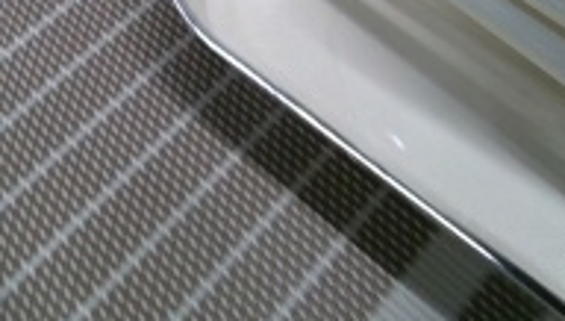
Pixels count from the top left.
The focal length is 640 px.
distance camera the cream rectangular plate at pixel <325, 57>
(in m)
Depth: 0.134 meters.
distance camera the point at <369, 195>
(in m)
Depth: 0.126 meters.
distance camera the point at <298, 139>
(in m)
Depth: 0.128 meters.
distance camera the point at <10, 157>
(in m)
Depth: 0.120 meters.
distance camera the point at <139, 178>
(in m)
Depth: 0.122 meters.
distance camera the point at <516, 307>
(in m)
Depth: 0.121 meters.
